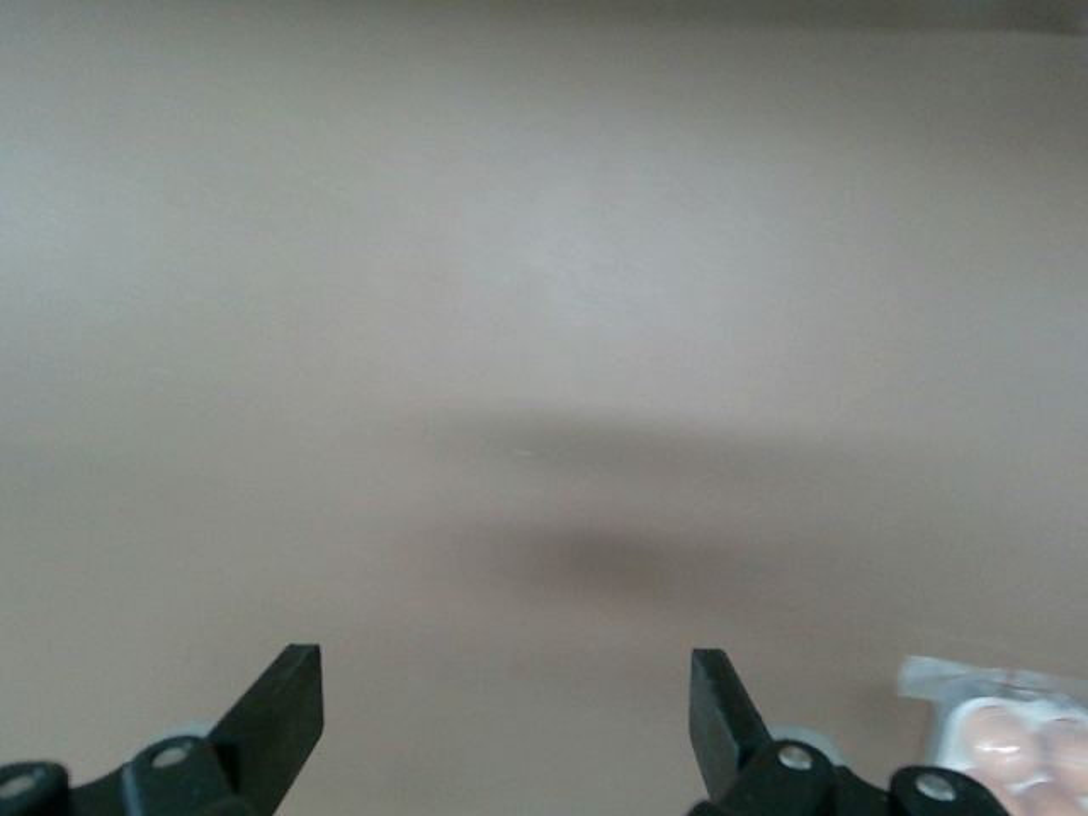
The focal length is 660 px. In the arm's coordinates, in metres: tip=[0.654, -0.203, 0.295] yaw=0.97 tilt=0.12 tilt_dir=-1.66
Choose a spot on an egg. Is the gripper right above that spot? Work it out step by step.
Egg: pixel (998, 743)
Where the gripper would land: (579, 440)
Gap right in the image ≈ 0.270 m
Gap up in the image ≈ -0.189 m
Image right, in the arm's axes = (cos(yaw), sin(yaw)) = (cos(0.97), sin(0.97)) = (0.565, 0.825)
Image up, in the arm's axes = (-sin(yaw), cos(yaw)) = (-0.825, 0.565)
Move = gap right × image right + gap up × image up = 0.270 × (0.565, 0.825) + (-0.189) × (-0.825, 0.565) = (0.308, 0.116) m
Goal = tip + move = (0.654, -0.203) + (0.308, 0.116) = (0.962, -0.087) m
Distance to move = √(0.308² + 0.116²) = 0.329 m
Lined up (within 0.02 m)? 0.329 ≥ 0.02, so no
